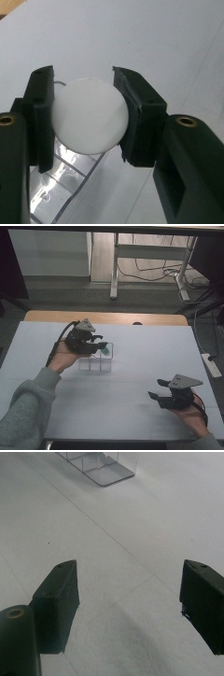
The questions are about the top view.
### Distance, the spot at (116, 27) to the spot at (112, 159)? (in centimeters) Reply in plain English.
21.6 centimeters

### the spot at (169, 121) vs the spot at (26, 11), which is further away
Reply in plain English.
Farther: the spot at (26, 11)

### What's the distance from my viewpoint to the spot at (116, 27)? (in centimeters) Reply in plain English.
I'd say 36.5 centimeters.

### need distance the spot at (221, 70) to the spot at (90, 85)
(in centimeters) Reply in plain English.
About 29.8 centimeters, straight-line.

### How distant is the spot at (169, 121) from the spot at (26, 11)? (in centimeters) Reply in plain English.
roughly 35.7 centimeters

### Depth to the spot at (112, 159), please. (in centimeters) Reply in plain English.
25.2 centimeters, roughly.

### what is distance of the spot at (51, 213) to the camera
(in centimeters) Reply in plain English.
Looks like 21.3 centimeters.

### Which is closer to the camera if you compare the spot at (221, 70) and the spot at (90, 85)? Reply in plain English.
The spot at (90, 85), by the look of it.

